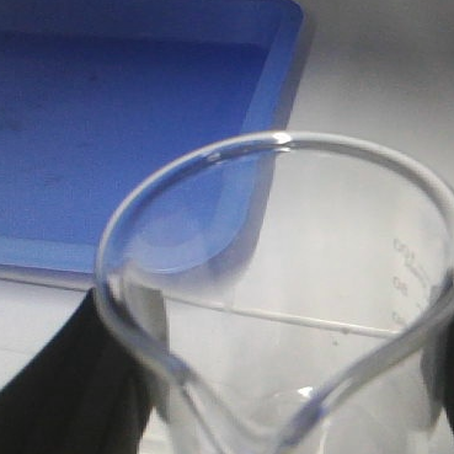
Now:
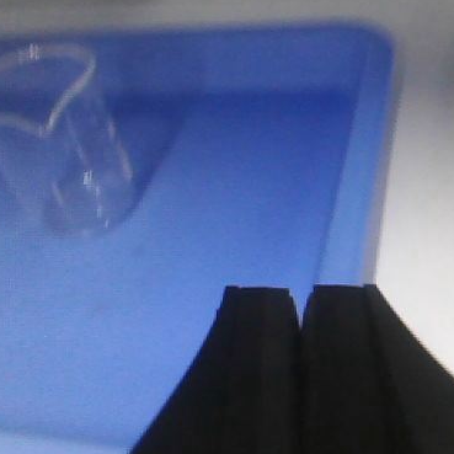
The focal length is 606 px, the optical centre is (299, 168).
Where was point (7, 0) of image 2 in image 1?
out of view
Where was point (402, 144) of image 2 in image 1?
[303, 90]
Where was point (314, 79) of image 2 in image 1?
[238, 35]
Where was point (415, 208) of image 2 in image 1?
[305, 133]
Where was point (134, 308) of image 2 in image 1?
[80, 183]
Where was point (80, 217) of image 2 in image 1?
[35, 119]
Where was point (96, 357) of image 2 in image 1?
[49, 212]
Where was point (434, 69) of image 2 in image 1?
[336, 40]
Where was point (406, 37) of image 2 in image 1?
[317, 14]
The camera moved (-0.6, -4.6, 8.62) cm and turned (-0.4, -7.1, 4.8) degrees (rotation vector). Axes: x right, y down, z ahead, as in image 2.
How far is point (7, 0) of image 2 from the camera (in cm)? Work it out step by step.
In image 1: out of view, so can't triangulate
Depth ≈ 54.4 cm
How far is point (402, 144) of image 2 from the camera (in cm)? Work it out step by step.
In image 1: (303, 90)
Lens distortion: small
Without the rotation = (303, 90) rotated by (0.4, 7.1, -4.8) degrees = (372, 82)
Disparity in y = 82 − 144 = -62 px
Pixels from centre = 82 − 168 = -86 px
Depth = (focal length × move down − pixels from centre × move ahead) ÷ disparity = (606 × (-4.6) − (-86) × 8.62) ÷ (-62) = (-2787.6 − (-741.32)) ÷ (-62) = -2046.28 ÷ (-62) = 33.0 cm
